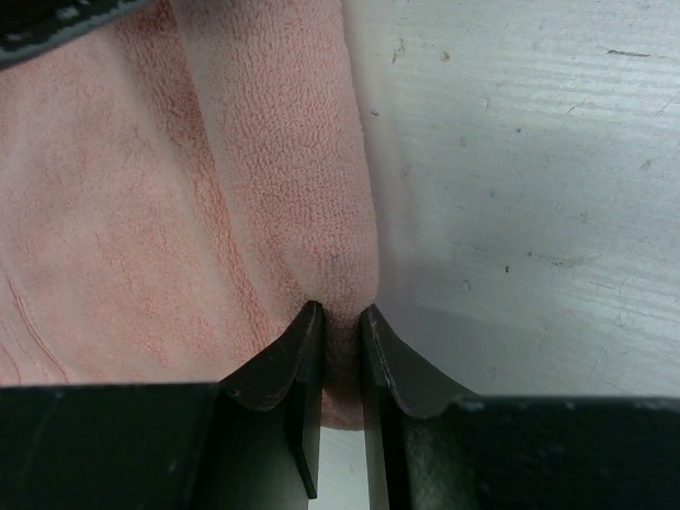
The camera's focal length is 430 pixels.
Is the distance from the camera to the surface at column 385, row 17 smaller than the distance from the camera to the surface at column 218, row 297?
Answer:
Yes.
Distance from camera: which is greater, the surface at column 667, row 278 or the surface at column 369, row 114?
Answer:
The surface at column 369, row 114.
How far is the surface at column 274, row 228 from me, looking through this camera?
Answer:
14.1 centimetres.
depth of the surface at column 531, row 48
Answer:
12.1 centimetres.
